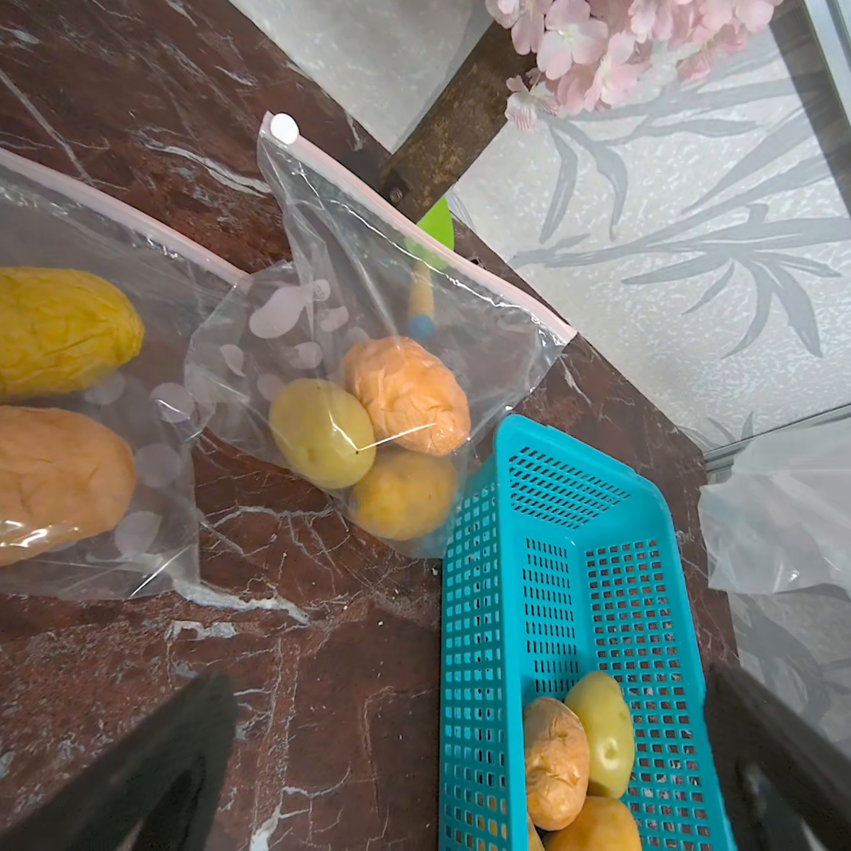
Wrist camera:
Query: Taking the yellow potato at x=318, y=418 as zero, is the gripper's sideways error toward the camera's left or right?
1: left
2: right
Result: 2
Query: Is the yellow potato inside a full-height crop that spans from the image's left edge to the gripper?
1: no
2: yes
Result: 2
Query: Viewed in portrait after a clockwise quarter-turn, does the teal basket at x=564, y=580 lie toward the bottom or top?
1: top
2: bottom
Result: 2
